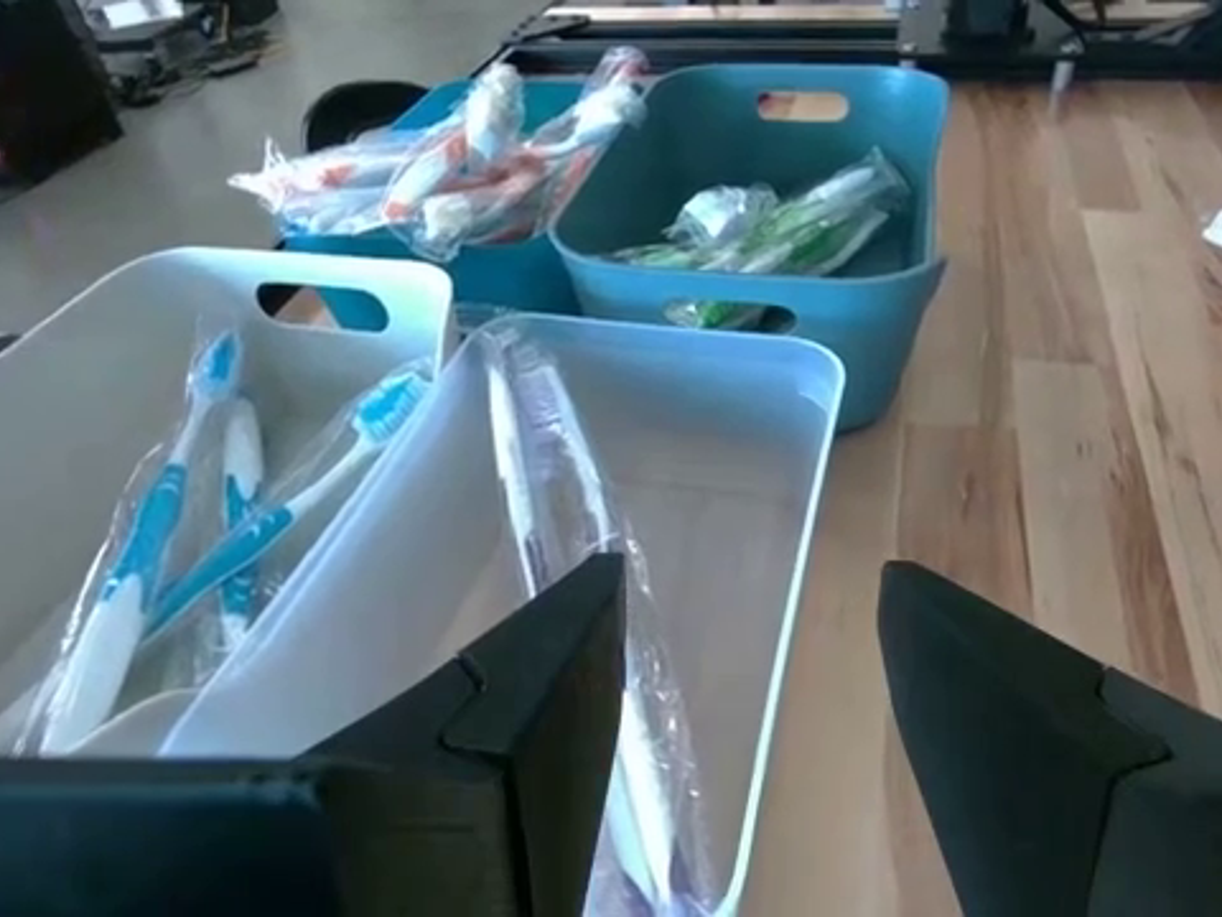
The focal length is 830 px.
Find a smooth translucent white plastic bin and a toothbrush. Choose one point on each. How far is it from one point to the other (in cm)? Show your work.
Smooth translucent white plastic bin: pixel (709, 406), depth ~ 29.0 cm
Toothbrush: pixel (385, 406), depth ~ 27.8 cm
Offset across the image ~ 10.9 cm
Depth offset = 29.0 - 27.8 = 1.2 cm
Straight-line distance = sqrt(offset across the image**2 + depth offset**2) = sqrt(10.9**2 + 1.2**2) = 11.0 cm
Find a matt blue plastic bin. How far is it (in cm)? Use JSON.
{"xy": [703, 143], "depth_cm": 43.5}
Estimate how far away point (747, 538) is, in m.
0.289
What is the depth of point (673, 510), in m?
0.300
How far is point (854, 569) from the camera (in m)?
0.277
